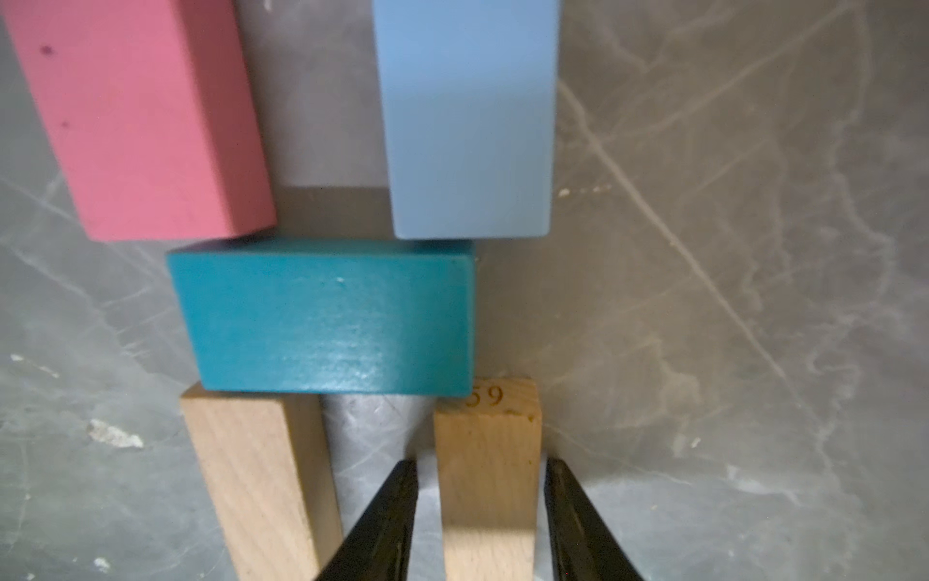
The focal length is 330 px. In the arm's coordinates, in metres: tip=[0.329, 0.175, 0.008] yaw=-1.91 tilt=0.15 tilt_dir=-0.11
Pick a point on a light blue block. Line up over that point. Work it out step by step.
Light blue block: pixel (470, 116)
Where the gripper would land: (476, 478)
Error right in the image ≈ -0.002 m
Error up in the image ≈ 0.086 m
Image right, in the arm's axes = (cos(yaw), sin(yaw)) = (cos(-1.91), sin(-1.91)) = (-0.333, -0.943)
Image up, in the arm's axes = (-sin(yaw), cos(yaw)) = (0.943, -0.333)
Move = error right * image right + error up * image up = -0.002 * (-0.333, -0.943) + 0.086 * (0.943, -0.333) = (0.082, -0.027) m
Goal = tip + move = (0.329, 0.175) + (0.082, -0.027) = (0.411, 0.148) m
Distance to move = sqrt(0.082^2 + (-0.027)^2) = 0.086 m
Lined up before the move (within 0.02 m)? 0.086 >= 0.02, so no
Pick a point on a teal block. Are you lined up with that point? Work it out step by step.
Teal block: pixel (326, 317)
Where the gripper would land: (476, 478)
Error right in the image ≈ -0.031 m
Error up in the image ≈ 0.052 m
Image right, in the arm's axes = (cos(yaw), sin(yaw)) = (cos(-1.91), sin(-1.91)) = (-0.333, -0.943)
Image up, in the arm's axes = (-sin(yaw), cos(yaw)) = (0.943, -0.333)
Move = error right * image right + error up * image up = -0.031 * (-0.333, -0.943) + 0.052 * (0.943, -0.333) = (0.059, 0.012) m
Goal = tip + move = (0.329, 0.175) + (0.059, 0.012) = (0.388, 0.187) m
Distance to move = sqrt(0.059^2 + 0.012^2) = 0.060 m
Lined up (within 0.02 m)? 0.060 >= 0.02, so no
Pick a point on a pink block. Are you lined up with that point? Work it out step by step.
Pink block: pixel (140, 116)
Where the gripper would land: (476, 478)
Error right in the image ≈ -0.057 m
Error up in the image ≈ 0.086 m
Image right, in the arm's axes = (cos(yaw), sin(yaw)) = (cos(-1.91), sin(-1.91)) = (-0.333, -0.943)
Image up, in the arm's axes = (-sin(yaw), cos(yaw)) = (0.943, -0.333)
Move = error right * image right + error up * image up = -0.057 * (-0.333, -0.943) + 0.086 * (0.943, -0.333) = (0.100, 0.025) m
Goal = tip + move = (0.329, 0.175) + (0.100, 0.025) = (0.429, 0.200) m
Distance to move = sqrt(0.100^2 + 0.025^2) = 0.103 m
Lined up (within 0.02 m)? 0.103 >= 0.02, so no
